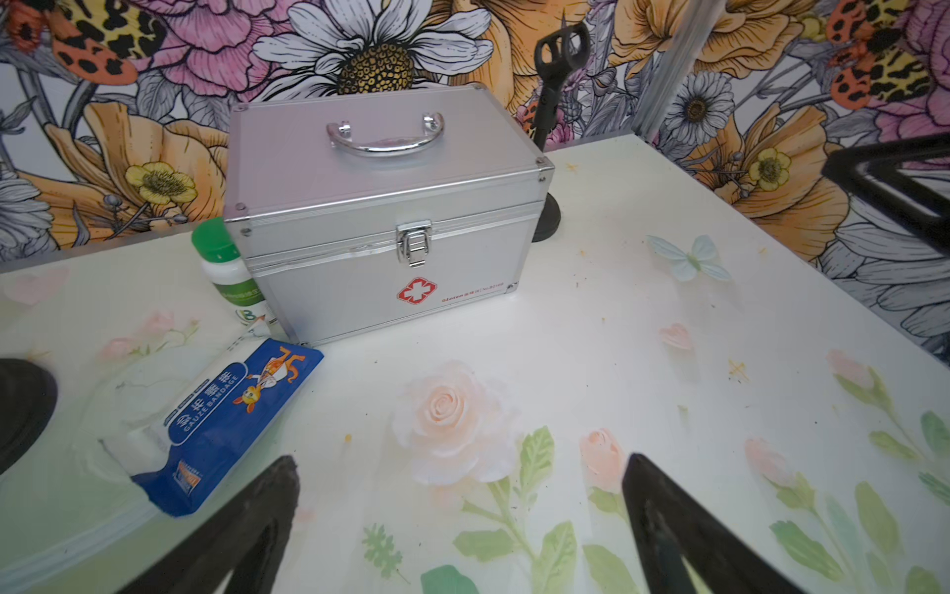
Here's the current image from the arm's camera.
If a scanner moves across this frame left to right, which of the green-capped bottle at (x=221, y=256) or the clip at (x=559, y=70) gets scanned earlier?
the green-capped bottle
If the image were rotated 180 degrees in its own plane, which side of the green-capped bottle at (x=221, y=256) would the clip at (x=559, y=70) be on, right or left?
left
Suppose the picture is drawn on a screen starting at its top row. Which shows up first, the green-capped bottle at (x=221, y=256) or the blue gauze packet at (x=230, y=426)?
the green-capped bottle
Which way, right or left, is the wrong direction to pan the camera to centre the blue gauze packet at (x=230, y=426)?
right
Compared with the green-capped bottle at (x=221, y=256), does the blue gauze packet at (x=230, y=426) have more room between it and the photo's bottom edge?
no
